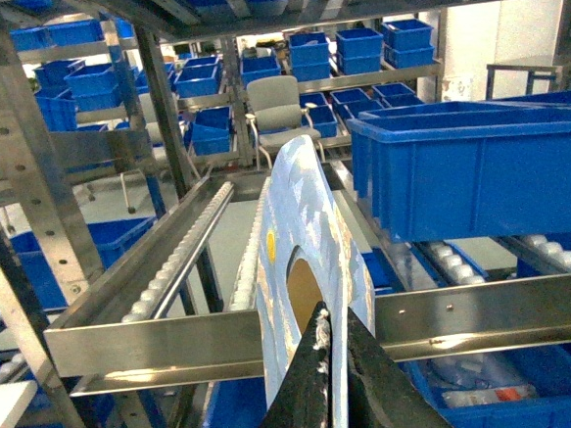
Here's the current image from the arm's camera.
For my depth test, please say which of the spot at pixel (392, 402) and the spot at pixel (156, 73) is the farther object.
spot at pixel (156, 73)
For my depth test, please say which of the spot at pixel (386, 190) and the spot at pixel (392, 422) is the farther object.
spot at pixel (386, 190)
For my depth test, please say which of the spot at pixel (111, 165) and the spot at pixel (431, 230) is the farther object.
spot at pixel (111, 165)
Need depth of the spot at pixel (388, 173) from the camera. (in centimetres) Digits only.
60.6
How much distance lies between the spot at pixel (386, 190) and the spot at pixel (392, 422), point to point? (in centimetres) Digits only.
59.0
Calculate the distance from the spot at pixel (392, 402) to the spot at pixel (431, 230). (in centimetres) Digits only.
58.8
